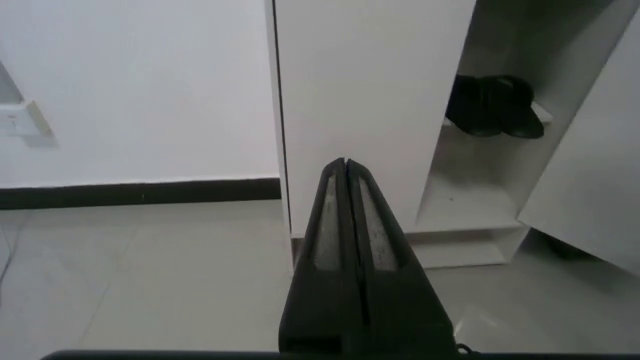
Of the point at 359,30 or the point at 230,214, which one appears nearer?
the point at 359,30

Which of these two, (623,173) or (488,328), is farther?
(488,328)

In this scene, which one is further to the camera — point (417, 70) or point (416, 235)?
point (416, 235)

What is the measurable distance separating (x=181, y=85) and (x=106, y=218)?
1.406ft

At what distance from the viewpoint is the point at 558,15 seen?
1.852 feet

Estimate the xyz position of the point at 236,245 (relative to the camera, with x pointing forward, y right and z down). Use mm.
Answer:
(797, -199, 147)

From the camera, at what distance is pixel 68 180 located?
83.6 centimetres

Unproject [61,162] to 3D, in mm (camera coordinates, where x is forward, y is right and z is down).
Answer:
(804, -635, -56)

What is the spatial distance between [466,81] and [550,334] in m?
0.533

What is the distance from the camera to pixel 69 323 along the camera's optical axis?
0.655 m

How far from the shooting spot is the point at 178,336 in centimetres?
63.4

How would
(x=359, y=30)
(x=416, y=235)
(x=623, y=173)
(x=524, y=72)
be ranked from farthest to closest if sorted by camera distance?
(x=416, y=235), (x=524, y=72), (x=623, y=173), (x=359, y=30)

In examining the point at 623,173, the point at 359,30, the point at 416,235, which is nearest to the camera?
the point at 359,30

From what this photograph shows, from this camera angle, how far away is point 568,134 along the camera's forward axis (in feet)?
1.742

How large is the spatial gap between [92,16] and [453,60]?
645 mm

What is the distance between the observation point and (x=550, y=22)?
58.3cm

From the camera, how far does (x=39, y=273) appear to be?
74.4 centimetres

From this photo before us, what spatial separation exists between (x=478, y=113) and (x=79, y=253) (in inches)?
36.39

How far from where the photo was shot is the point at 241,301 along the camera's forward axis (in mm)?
690

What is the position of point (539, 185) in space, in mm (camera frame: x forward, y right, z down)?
(601, 409, 0)

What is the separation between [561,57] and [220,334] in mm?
800

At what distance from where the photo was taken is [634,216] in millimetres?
531

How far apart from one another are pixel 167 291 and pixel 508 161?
796 mm
